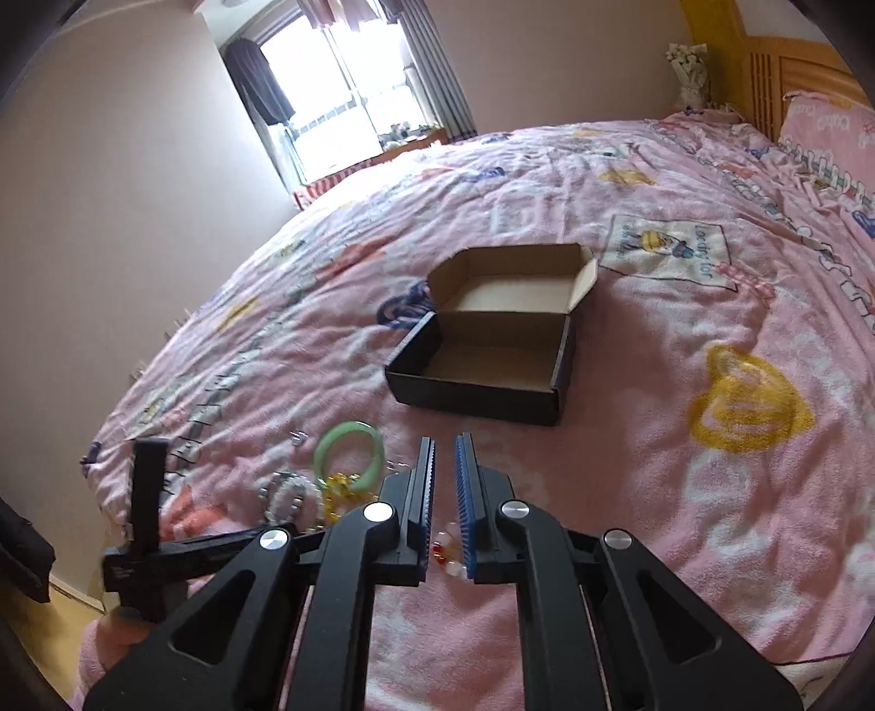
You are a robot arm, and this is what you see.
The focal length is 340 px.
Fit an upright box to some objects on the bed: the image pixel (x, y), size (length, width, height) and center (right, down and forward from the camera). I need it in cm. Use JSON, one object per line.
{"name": "black cardboard box", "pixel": [499, 342], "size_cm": [23.3, 17.4, 4.2], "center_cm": [6.6, -4.3, 32.6]}

